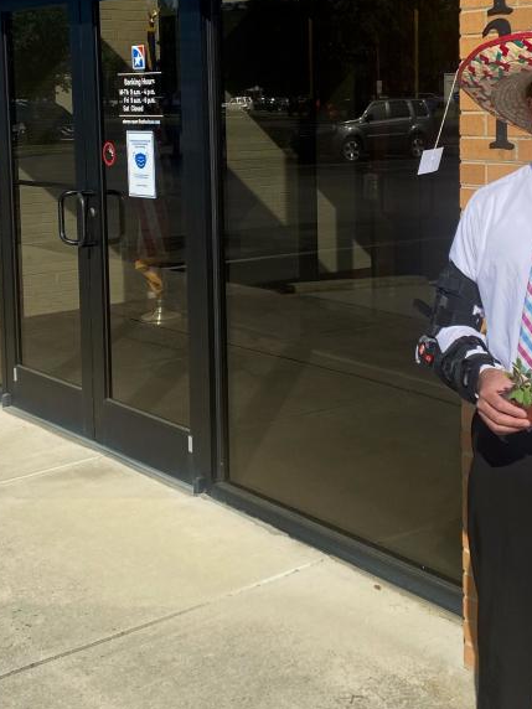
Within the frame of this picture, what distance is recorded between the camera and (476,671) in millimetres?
2808

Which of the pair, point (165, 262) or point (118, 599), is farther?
point (165, 262)

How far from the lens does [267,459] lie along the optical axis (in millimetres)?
5233

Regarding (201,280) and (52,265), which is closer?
(201,280)

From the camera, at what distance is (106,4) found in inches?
220

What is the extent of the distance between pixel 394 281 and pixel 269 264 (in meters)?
0.72

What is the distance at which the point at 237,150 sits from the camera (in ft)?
16.3

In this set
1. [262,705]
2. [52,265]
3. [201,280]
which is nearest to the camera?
[262,705]

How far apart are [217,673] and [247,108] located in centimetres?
229

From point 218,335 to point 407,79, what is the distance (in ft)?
5.29

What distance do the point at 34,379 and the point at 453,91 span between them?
356 cm

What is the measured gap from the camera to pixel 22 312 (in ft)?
22.3

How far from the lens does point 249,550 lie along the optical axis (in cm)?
476

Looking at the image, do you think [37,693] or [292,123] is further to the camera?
[292,123]

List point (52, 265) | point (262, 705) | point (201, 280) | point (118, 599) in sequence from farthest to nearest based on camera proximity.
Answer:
point (52, 265) > point (201, 280) > point (118, 599) > point (262, 705)

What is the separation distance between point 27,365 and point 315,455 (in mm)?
2342

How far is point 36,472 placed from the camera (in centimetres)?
575

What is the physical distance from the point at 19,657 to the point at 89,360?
231 cm

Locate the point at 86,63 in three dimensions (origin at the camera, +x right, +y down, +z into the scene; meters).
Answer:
(-0.90, -1.45, 5.76)

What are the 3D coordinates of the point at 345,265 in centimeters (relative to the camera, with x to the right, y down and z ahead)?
(32, -36, 469)

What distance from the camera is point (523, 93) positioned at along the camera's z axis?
8.84 ft

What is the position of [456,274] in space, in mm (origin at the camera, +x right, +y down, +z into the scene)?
(449, -188, 2748)

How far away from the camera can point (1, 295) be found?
22.5ft
